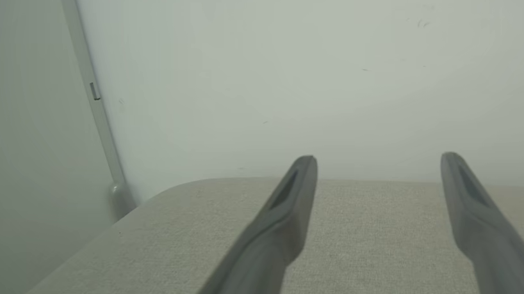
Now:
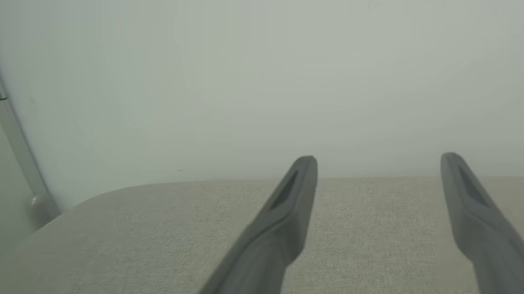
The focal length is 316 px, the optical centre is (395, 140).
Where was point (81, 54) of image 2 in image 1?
[167, 64]
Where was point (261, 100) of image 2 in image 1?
[318, 108]
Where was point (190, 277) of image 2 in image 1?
hidden
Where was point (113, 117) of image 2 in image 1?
[189, 119]
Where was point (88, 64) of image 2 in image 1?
[173, 73]
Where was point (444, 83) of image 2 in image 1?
[486, 97]
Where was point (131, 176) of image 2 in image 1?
[199, 172]
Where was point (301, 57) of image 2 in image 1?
[355, 70]
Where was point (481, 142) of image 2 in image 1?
[519, 155]
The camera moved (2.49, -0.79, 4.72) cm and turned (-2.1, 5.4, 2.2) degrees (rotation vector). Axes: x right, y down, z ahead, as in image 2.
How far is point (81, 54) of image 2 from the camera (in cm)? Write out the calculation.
In image 1: (167, 64)
Lens distortion: too large to triangulate
Depth by eye ~ 51.1 cm
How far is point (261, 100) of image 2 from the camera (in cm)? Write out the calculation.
In image 1: (318, 108)
Lens distortion: small
Without the rotation = (318, 108) rotated by (2.1, -5.4, -2.2) degrees = (284, 99)
Shift in x = 284 - 261 = 23 px
Pixels from centre = 284 - 395 = -111 px
Depth = (focal length * move right - pixels from centre * move ahead) / shift = (316 * 2.49 - (-111) * 4.72) / 23 = (786.84 - (-523.92)) / 23 = 1310.76 / 23 = 57.0 cm
